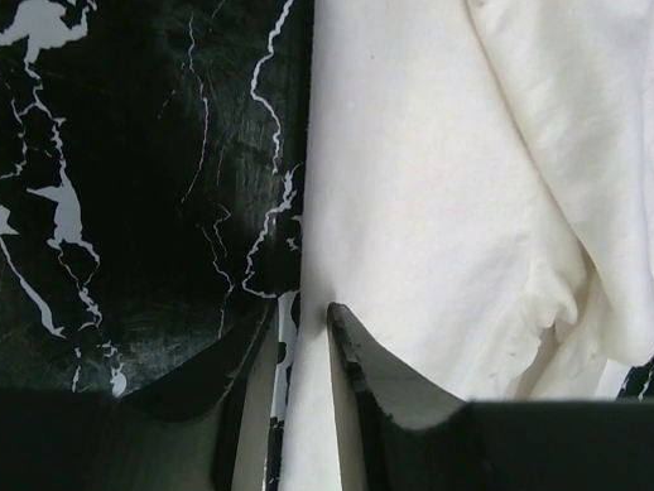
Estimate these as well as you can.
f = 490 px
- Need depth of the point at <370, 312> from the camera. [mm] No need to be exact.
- I'd say 166 mm.
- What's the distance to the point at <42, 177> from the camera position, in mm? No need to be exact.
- It's about 102 mm away.
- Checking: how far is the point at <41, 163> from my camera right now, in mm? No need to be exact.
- Close to 101 mm.
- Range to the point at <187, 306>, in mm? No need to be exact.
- Maybe 135 mm.
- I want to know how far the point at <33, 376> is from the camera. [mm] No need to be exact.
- The point at <33, 376> sits about 121 mm away.
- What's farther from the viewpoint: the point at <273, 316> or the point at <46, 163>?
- My answer is the point at <273, 316>.
